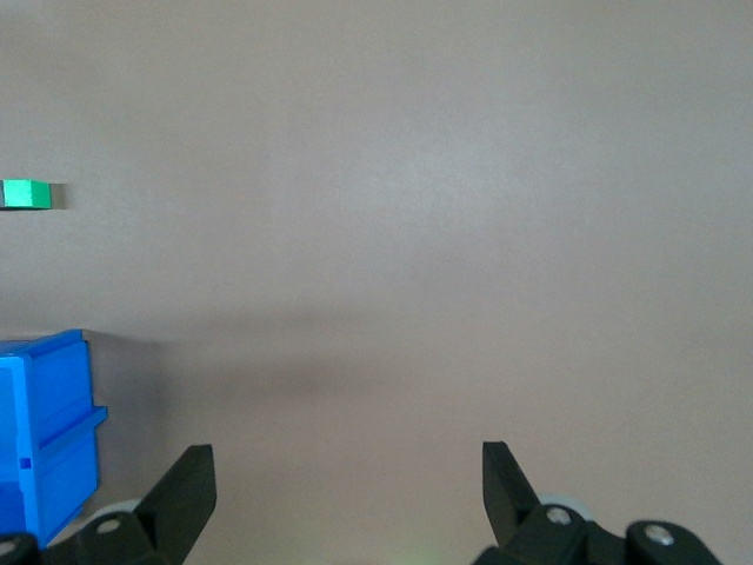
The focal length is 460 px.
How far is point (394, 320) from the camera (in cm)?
65.6
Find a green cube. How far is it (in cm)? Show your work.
Location: (21, 193)
Edge pixels: (25, 179), (25, 208)
Size in the image = 208 - 179 = 29 px
Actual size ~ 3.8 cm
Depth = focal length * actual size / size in the image = 460 * 3.8 / 29 = 60.3 cm
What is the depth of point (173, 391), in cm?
66.3
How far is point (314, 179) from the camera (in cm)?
63.2
